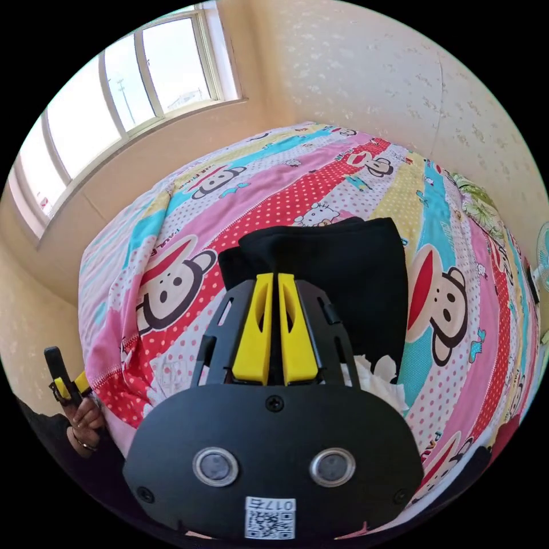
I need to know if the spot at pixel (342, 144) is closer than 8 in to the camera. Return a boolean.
false

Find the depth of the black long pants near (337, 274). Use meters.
0.167 m

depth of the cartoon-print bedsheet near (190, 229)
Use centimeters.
27.6 cm

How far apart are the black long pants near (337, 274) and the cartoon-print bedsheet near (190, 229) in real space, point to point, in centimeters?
27.3 cm

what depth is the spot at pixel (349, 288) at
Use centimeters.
16.4 cm

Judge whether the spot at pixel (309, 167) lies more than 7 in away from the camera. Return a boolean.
true

